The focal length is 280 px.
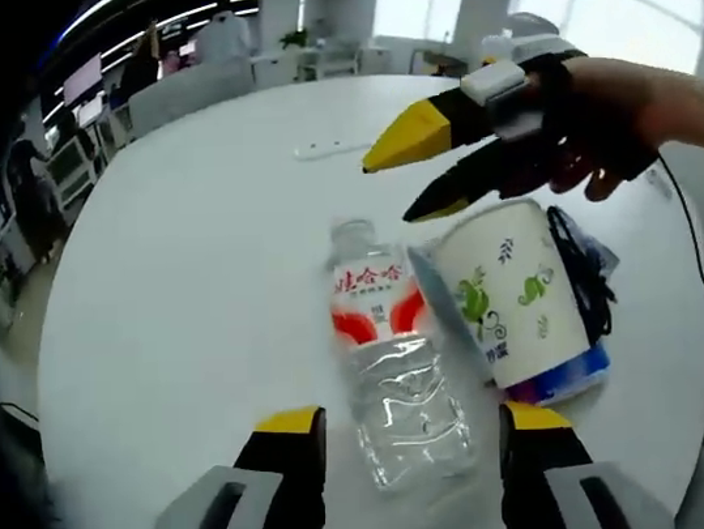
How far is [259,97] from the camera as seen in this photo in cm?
65.0

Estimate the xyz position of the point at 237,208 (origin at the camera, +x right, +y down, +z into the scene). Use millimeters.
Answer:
(-124, -61, 276)

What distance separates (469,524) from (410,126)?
0.216 metres

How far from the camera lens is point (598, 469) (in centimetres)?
3.6

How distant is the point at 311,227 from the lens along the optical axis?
247mm

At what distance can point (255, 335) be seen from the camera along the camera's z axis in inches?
6.98

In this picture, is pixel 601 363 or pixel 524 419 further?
pixel 601 363

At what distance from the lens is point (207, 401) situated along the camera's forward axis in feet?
0.476

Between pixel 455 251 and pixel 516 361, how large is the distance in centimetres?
6.0

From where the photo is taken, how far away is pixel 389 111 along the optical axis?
1.618ft

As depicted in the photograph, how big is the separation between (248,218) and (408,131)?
18.8 cm

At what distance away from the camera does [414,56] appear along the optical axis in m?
2.295

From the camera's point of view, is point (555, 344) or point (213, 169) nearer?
point (555, 344)

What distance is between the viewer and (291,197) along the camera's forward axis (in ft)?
0.925

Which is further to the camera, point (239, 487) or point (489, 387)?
point (489, 387)

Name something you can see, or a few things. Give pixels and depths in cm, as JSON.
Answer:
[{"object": "bottle", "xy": [389, 362], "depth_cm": 10.9}, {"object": "white table", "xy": [180, 297], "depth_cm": 20.1}, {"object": "paper cup", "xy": [520, 297], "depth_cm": 10.1}]

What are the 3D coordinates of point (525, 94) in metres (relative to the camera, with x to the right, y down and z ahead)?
(0.085, -0.094, 0.105)

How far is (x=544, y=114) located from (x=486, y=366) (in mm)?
161
